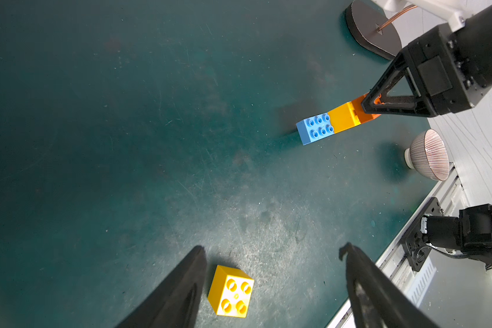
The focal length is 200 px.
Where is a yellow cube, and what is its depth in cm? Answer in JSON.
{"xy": [232, 283], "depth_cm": 19.0}
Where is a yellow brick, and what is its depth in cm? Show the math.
Pixel: (343, 116)
Edges: (330, 122), (355, 112)
Span in pixels = √((355 - 330)² + (122 - 112)²) = 27 px
Real span ≈ 3.5 cm
Depth = focal length · real span / span in pixels = 200 · 3.5 / 27 = 25.9 cm
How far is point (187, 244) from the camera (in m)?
0.214
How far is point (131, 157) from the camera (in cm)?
20.4
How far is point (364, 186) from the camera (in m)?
0.385
